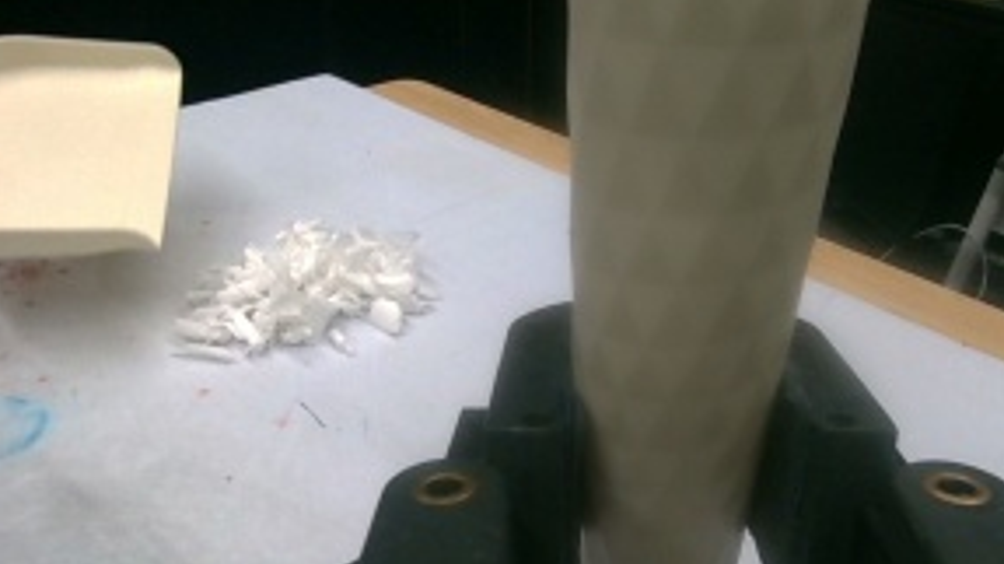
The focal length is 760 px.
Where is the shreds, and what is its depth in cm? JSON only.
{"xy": [309, 285], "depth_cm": 41.8}
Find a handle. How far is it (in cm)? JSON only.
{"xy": [715, 190], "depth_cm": 6.5}
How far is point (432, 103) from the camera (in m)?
0.73
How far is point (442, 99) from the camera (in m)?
0.74
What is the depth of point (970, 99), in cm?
157.5
